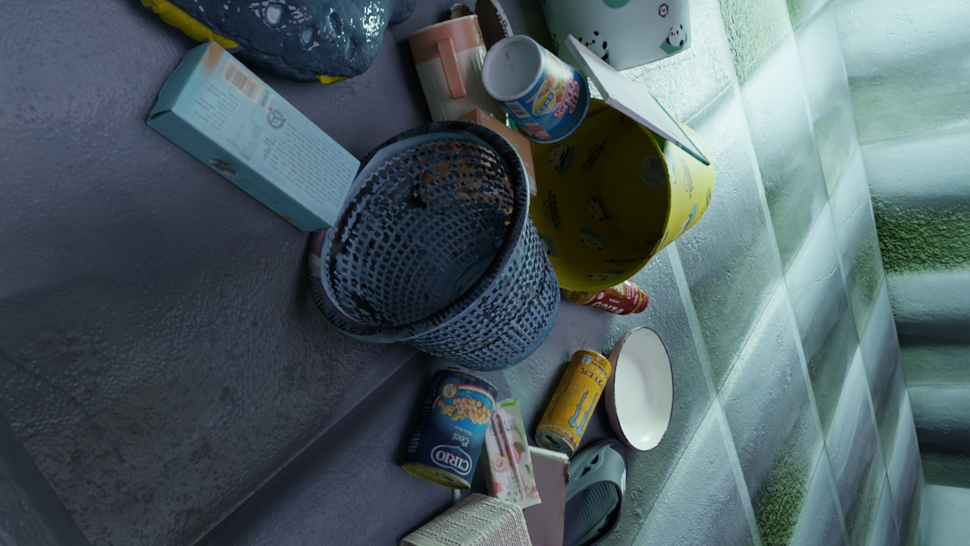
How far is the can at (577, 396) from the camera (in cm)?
93.8
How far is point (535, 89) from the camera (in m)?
0.71
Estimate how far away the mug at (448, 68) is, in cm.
76.9
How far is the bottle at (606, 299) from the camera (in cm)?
102.5
